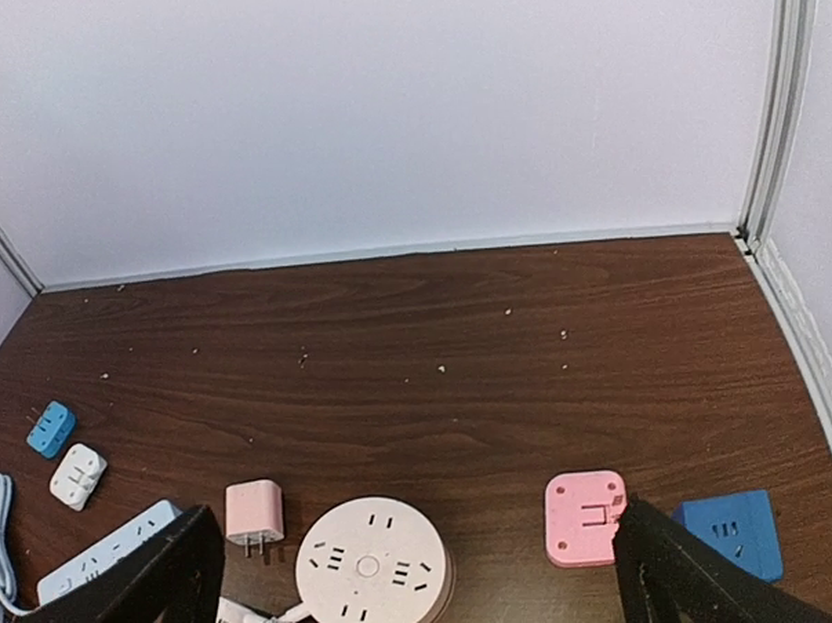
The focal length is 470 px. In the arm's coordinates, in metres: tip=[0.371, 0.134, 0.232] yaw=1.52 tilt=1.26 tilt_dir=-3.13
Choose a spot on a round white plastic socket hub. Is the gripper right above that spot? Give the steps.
Round white plastic socket hub: at (373, 564)
Where the gripper would land: below the picture
Gap right in the picture ≈ -0.073 m
Gap up in the picture ≈ 0.047 m
Picture right, in the arm's axes = (cos(yaw), sin(yaw)) = (cos(1.52), sin(1.52)) = (0.051, 0.999)
Picture up, in the arm's axes = (-sin(yaw), cos(yaw)) = (-0.999, 0.051)
Move = gap right × picture right + gap up × picture up = -0.073 × (0.051, 0.999) + 0.047 × (-0.999, 0.051) = (-0.051, -0.071) m
New position = tip + move = (0.371, 0.134) + (-0.051, -0.071) = (0.320, 0.063) m
Distance to move = √((-0.051)² + (-0.071)²) = 0.087 m
Lined up (within 0.02 m)? 0.087 ≥ 0.02, so no
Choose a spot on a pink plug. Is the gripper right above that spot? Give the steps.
Pink plug: at (254, 505)
Where the gripper would land: below the picture
Gap right in the picture ≈ -0.168 m
Gap up in the picture ≈ 0.094 m
Picture right, in the arm's axes = (cos(yaw), sin(yaw)) = (cos(1.52), sin(1.52)) = (0.051, 0.999)
Picture up, in the arm's axes = (-sin(yaw), cos(yaw)) = (-0.999, 0.051)
Move = gap right × picture right + gap up × picture up = -0.168 × (0.051, 0.999) + 0.094 × (-0.999, 0.051) = (-0.102, -0.163) m
New position = tip + move = (0.371, 0.134) + (-0.102, -0.163) = (0.269, -0.029) m
Distance to move = √((-0.102)² + (-0.163)²) = 0.192 m
Lined up (within 0.02 m)? 0.192 ≥ 0.02, so no
